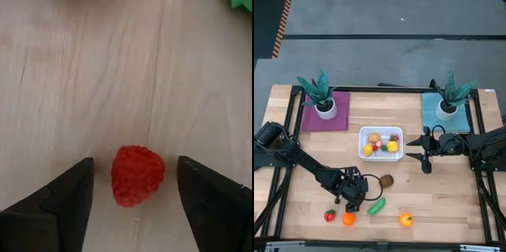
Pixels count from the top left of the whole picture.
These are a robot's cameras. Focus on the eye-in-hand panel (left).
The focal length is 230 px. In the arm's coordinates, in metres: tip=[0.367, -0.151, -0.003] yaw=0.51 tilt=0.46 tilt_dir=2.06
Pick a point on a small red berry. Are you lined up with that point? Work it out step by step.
Small red berry: at (138, 174)
Where the gripper would land: (130, 167)
Gap right in the picture ≈ 0.002 m
Gap up in the picture ≈ -0.001 m
Picture right, in the arm's axes = (cos(yaw), sin(yaw)) = (cos(0.51), sin(0.51)) = (0.873, 0.488)
Picture up, in the arm's axes = (-sin(yaw), cos(yaw)) = (-0.488, 0.873)
Move = gap right · picture right + gap up · picture up = 0.002 · (0.873, 0.488) + (-0.001) · (-0.488, 0.873) = (0.002, 0.000) m
New position = tip + move = (0.367, -0.151) + (0.002, 0.000) = (0.369, -0.151) m
Length of the move = √(0.002² + 0.000²) = 0.002 m
Lined up (within 0.02 m)? 0.002 < 0.02, so yes
